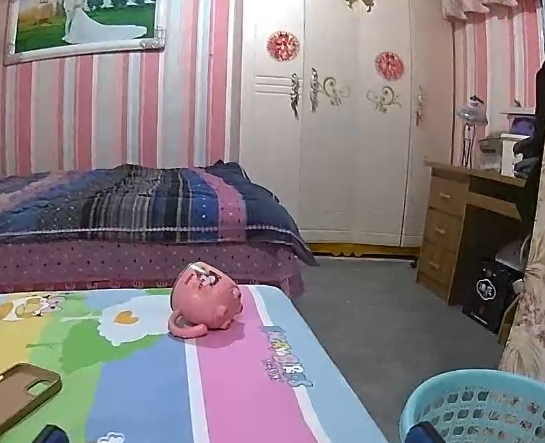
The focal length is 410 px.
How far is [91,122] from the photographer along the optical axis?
2.93 metres

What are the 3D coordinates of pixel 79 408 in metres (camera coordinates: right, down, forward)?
(-0.180, 0.169, 0.322)

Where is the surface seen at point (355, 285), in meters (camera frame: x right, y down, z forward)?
(0.469, 0.347, 2.247)

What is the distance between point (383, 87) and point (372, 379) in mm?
2093

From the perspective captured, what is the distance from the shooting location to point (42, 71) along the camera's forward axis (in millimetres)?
2760

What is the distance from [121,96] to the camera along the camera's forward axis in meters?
2.95

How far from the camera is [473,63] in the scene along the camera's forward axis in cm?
259.9

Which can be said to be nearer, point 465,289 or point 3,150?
point 465,289

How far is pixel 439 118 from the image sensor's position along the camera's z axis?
281.0 centimetres

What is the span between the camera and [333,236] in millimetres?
2820

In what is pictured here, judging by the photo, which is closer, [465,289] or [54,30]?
[465,289]

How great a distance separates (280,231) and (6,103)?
2.81 metres

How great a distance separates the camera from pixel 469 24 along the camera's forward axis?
2.57m

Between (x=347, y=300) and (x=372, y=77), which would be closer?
(x=347, y=300)

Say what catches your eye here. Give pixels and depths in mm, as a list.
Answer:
- table (273, 374): 410 mm

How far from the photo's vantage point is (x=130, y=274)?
1.21 metres

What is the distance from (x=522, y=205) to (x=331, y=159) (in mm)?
1480

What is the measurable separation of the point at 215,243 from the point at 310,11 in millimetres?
2031
